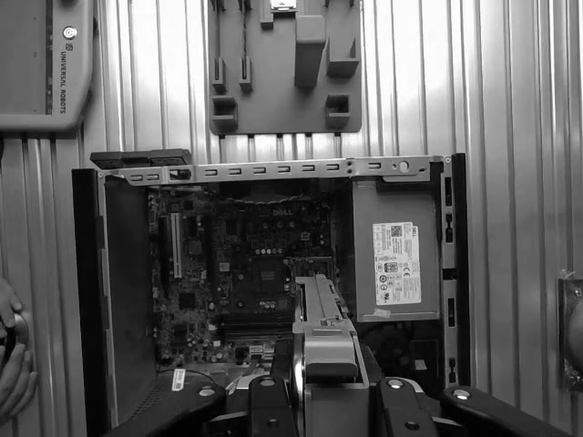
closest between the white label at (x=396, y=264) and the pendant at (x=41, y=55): The white label
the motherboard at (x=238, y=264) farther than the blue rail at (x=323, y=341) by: 14.1 in
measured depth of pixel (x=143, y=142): 19.5 in
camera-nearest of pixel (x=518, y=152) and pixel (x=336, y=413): Pixel (x=336, y=413)
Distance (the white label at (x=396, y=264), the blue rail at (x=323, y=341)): 9.1 in
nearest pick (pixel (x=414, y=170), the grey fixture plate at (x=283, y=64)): Pixel (x=414, y=170)
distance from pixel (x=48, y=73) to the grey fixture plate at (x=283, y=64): 12.1 in
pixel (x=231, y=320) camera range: 18.9 in
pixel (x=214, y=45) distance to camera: 18.7 in
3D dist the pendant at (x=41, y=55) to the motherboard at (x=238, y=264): 14.8 in
